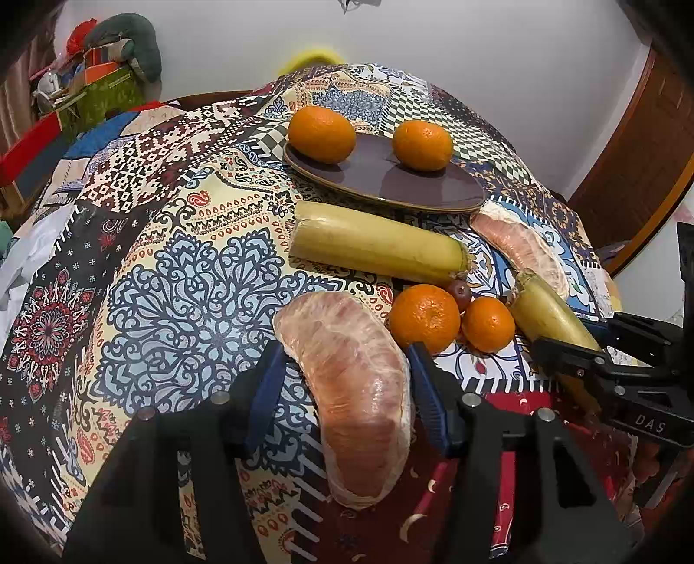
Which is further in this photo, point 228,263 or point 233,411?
point 228,263

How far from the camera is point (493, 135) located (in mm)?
469

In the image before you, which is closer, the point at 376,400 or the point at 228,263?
the point at 376,400

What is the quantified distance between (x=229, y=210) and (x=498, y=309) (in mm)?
175

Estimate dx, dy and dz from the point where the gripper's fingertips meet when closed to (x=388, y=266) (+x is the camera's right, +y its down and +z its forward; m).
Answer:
(0.022, -0.042, 0.014)

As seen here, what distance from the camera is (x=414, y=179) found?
245mm

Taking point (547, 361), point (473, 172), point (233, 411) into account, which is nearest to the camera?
point (233, 411)

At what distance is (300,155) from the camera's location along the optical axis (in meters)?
0.216

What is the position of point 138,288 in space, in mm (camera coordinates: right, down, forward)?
(-104, 4, 102)

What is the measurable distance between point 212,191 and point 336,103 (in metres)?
0.298

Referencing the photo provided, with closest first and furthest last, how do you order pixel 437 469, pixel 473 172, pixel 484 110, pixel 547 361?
1. pixel 437 469
2. pixel 547 361
3. pixel 473 172
4. pixel 484 110

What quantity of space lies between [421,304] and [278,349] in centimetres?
6.9

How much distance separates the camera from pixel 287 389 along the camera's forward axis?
0.108 m

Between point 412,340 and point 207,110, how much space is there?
0.327 m

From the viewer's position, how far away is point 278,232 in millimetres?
163

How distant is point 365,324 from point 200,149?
0.224 m

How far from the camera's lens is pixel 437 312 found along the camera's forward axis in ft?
0.399

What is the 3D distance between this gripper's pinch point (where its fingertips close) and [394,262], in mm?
53

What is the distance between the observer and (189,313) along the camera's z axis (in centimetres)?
11.2

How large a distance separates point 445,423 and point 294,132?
22.4 centimetres

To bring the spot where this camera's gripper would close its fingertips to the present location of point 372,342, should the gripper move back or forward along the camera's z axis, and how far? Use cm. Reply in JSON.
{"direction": "back", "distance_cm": 2.2}

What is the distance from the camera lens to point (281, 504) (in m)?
0.072

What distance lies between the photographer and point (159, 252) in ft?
0.393

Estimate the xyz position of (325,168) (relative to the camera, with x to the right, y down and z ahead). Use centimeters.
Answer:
(-1.9, -9.7, 21.8)

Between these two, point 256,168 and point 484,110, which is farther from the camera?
point 484,110

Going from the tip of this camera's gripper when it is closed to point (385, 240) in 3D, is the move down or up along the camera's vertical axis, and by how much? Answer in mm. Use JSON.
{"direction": "up", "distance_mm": 56}

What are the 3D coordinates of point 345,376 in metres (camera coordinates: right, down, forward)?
(-0.001, 0.038, 0.100)
